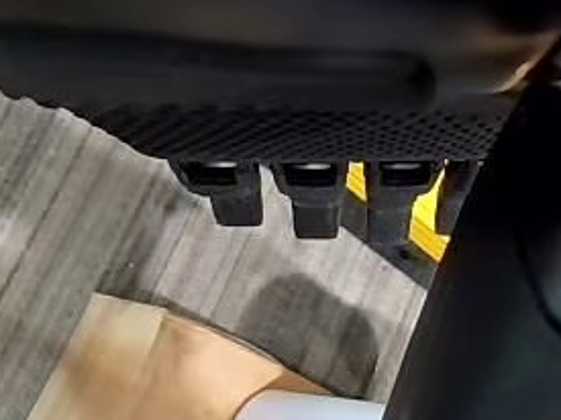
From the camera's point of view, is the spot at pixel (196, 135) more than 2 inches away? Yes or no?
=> Yes.
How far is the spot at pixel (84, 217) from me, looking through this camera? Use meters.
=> 0.582 meters.
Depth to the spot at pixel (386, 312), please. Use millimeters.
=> 761 millimeters.
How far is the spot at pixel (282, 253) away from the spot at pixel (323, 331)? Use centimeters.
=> 10.8 centimeters.
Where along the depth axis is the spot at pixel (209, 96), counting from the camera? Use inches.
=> 2.7 inches.
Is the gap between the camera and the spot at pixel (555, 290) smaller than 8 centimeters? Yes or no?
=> Yes.
